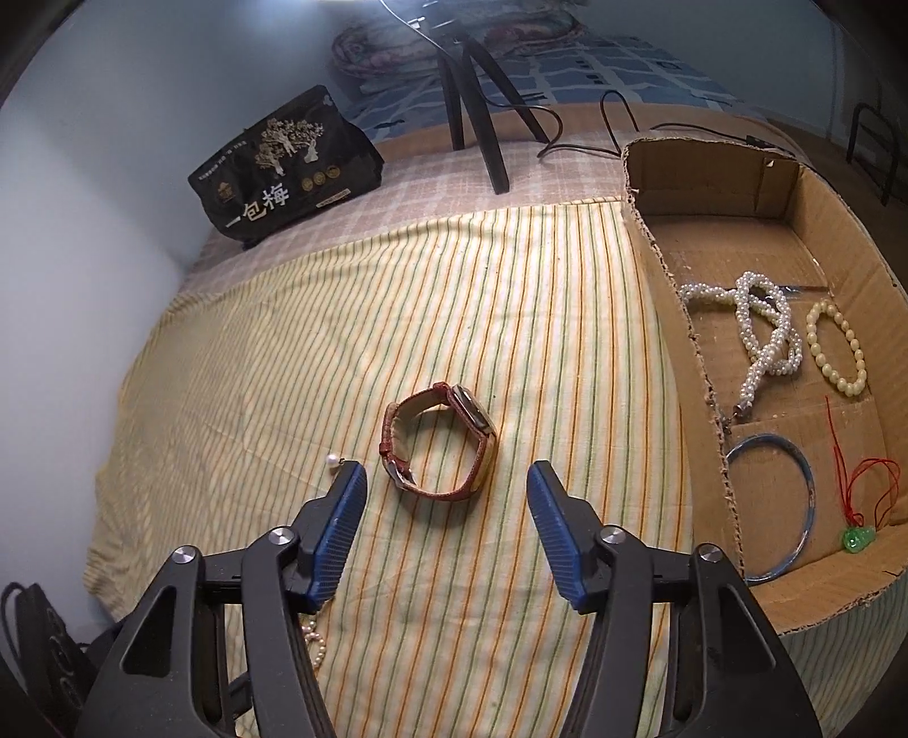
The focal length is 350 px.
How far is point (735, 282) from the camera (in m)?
0.155
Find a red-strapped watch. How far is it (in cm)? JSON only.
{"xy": [398, 413], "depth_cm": 18.0}
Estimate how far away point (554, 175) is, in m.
0.269
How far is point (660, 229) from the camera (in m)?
0.192
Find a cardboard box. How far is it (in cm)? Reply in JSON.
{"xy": [710, 211], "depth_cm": 18.2}
